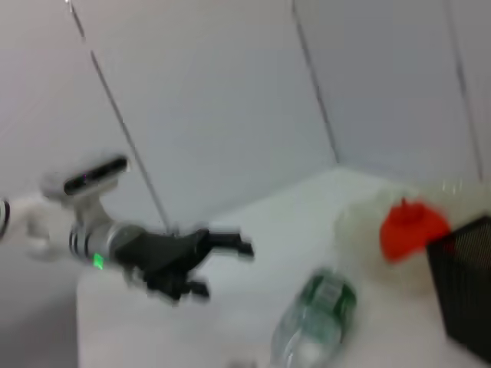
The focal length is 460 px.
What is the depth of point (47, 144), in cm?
84.2
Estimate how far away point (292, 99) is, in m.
0.982
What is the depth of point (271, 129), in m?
0.980
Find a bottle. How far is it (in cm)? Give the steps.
Position in the image: (312, 327)
Opposite edges: (288, 309), (340, 342)
Size in pixels = sqrt((340 - 288)^2 + (342 - 309)^2) = 62 px
Physical size ≈ 6.0 cm
Distance = focal length * physical size / size in pixels = 460 * 6.0 / 62 = 44.5 cm
